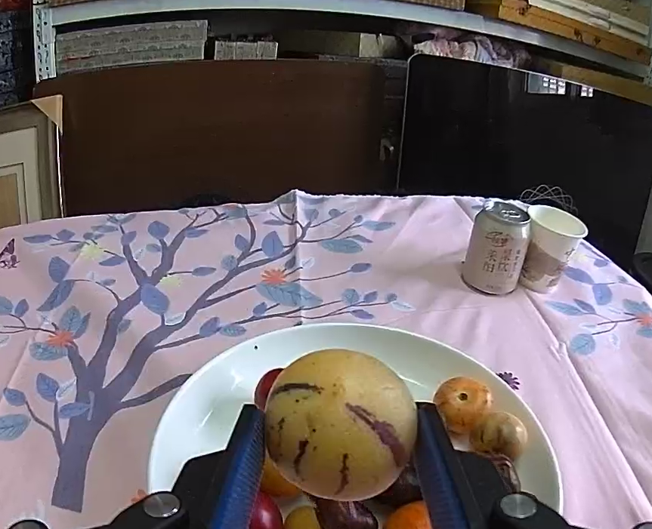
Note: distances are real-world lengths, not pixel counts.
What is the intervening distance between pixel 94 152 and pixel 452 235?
2.928 feet

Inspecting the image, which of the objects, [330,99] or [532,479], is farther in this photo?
[330,99]

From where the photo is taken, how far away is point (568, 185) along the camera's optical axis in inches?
49.79

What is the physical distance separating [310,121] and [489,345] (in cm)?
86.8

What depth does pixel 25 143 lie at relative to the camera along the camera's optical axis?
930mm

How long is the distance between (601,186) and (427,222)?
102.4cm

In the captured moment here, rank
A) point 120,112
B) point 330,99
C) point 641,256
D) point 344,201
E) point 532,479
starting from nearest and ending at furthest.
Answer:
point 532,479 → point 344,201 → point 120,112 → point 330,99 → point 641,256

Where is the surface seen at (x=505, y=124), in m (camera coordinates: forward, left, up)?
(1.150, -0.477, 0.384)

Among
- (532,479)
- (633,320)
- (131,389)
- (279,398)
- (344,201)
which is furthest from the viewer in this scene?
(344,201)

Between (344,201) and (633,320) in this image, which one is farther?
(344,201)

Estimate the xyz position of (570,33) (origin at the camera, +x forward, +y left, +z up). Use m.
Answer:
(1.109, -0.707, 0.697)

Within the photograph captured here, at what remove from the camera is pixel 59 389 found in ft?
1.049

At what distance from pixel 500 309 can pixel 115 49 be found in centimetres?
106.2

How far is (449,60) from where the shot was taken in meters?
1.055

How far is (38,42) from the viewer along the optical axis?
0.900m

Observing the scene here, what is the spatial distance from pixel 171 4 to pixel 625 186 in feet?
4.760

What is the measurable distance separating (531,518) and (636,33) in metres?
1.688

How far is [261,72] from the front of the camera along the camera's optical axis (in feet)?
3.492

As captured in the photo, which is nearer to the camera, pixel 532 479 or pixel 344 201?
pixel 532 479

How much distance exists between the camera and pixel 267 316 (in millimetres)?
429

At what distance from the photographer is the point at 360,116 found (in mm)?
1159

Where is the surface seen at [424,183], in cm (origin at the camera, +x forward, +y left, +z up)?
(118.8, -25.5, 21.4)

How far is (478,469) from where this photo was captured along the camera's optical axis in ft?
0.281
